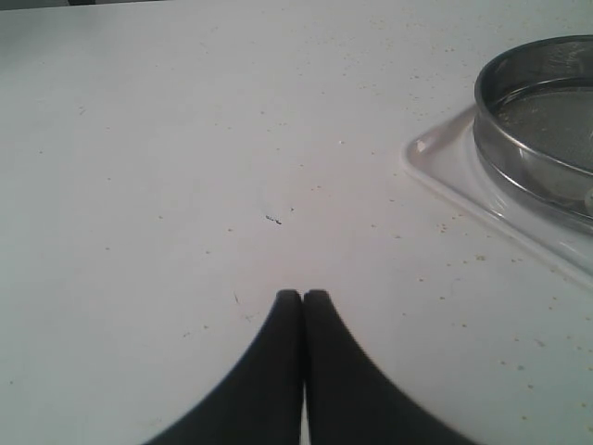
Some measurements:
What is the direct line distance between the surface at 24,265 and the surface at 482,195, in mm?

roughly 323 mm

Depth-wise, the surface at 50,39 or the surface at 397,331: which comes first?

the surface at 397,331

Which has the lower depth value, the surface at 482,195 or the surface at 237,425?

the surface at 237,425

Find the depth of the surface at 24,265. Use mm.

roughly 313 mm

